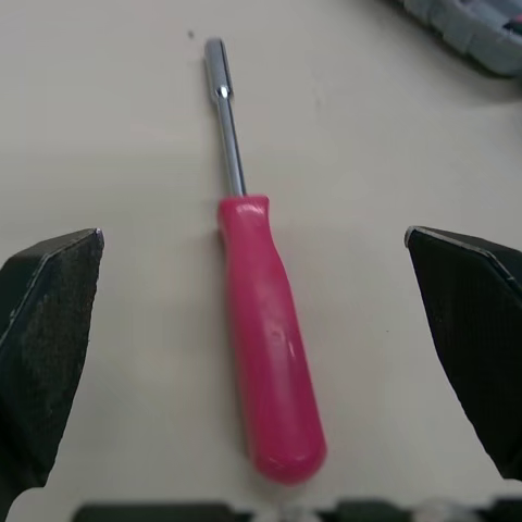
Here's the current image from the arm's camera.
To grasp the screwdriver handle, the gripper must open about 2.1 centimeters.
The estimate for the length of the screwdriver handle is 9.5 centimeters.
